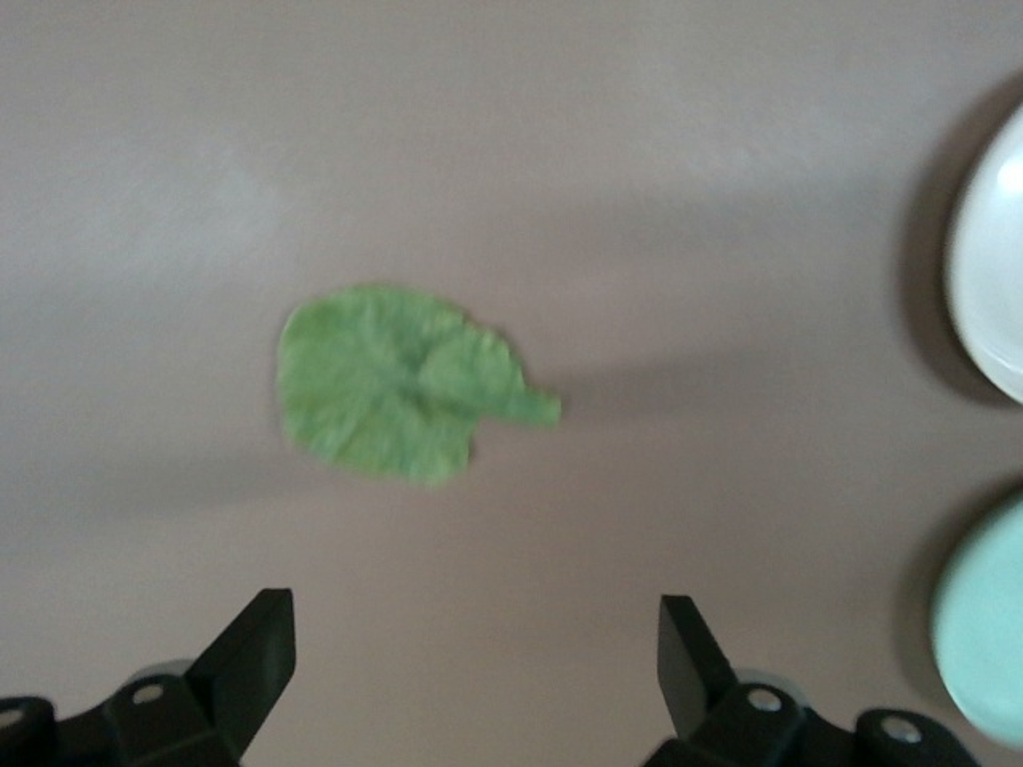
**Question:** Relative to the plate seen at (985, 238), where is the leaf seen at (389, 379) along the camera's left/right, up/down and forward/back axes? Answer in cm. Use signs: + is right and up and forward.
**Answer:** [-32.2, -7.7, -0.5]

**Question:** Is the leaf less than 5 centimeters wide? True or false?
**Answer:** False.

